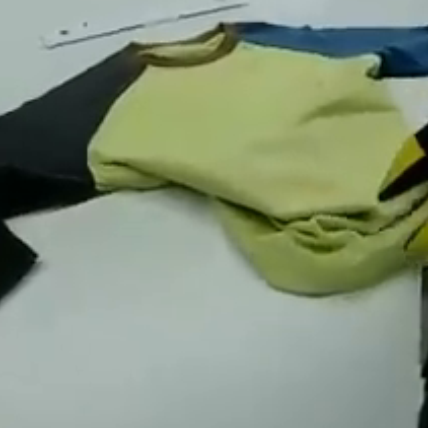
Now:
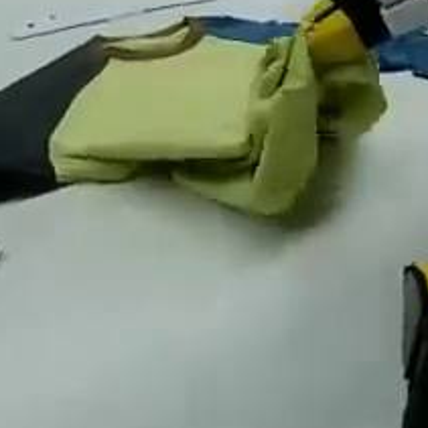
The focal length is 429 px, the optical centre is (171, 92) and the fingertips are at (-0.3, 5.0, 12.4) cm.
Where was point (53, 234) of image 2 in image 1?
[93, 241]
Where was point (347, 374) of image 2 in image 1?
[369, 379]
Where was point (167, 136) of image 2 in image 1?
[205, 144]
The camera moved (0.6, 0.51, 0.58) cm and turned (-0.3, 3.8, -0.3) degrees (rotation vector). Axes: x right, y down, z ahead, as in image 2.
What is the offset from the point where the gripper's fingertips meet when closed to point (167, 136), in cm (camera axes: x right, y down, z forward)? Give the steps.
Same point in image 1: (205, 144)
Lens distortion: small
Corrected for the turn = (205, 144) rotated by (0.3, -3.8, 0.3) degrees = (176, 142)
Parallax in x = 176 - 167 = 9 px, too small to triangulate
Depth ≈ 34.2 cm
Right of the camera = (x - centre x) × depth / focal length = (167 - 171) × 34.2 / 429 = -0.3 cm
Down from the camera = (y - centre y) × depth / focal length = (136 - 92) × 34.2 / 429 = 3.5 cm
From the fingertips = (right, down, depth) - fingertips = (-0.3, 3.5, 34.2) - (-0.3, 5.0, 12.4) = (0.0, -1.5, 21.8) cm
Between the fingers? no
